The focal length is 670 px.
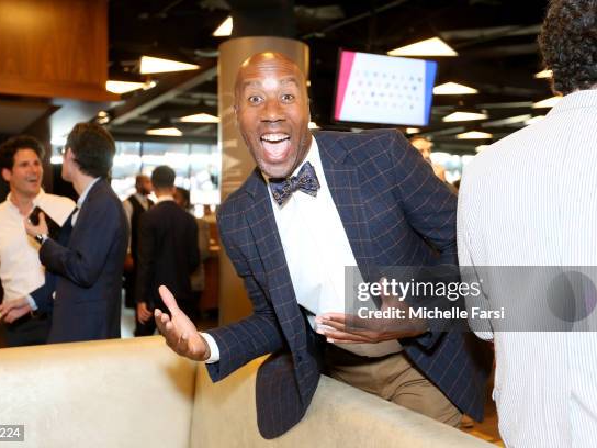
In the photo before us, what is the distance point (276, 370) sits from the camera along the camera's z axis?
6.27 feet

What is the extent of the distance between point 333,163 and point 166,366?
3.34 feet

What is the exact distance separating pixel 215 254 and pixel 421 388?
7079 millimetres

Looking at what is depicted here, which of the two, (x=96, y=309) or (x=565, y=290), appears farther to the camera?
(x=96, y=309)

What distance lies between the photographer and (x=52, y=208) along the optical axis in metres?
3.17

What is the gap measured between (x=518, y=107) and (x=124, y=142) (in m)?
11.8

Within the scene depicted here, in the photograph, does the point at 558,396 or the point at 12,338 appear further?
the point at 12,338

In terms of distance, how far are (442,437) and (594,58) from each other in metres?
0.77

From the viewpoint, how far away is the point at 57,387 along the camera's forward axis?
2165mm

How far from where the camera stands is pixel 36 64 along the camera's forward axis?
4483mm

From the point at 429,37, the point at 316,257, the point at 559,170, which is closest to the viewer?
the point at 559,170

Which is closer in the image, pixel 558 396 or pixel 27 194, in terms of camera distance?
pixel 558 396

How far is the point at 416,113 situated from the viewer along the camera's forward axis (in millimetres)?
5220

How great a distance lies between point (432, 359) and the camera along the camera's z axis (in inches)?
71.1

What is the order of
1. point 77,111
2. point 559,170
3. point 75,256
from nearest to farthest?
1. point 559,170
2. point 75,256
3. point 77,111

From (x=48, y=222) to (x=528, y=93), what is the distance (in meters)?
11.8

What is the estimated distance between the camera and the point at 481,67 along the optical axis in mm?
11059

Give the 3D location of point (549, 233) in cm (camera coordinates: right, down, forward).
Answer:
(40, 1, 108)

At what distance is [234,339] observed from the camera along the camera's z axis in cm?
186

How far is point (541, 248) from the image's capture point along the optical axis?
109 centimetres

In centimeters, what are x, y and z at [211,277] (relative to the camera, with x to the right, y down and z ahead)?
(-113, 69, 860)

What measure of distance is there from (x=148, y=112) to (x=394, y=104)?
12369 millimetres

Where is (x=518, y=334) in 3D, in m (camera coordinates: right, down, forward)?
(0.38, 0.19, 1.15)
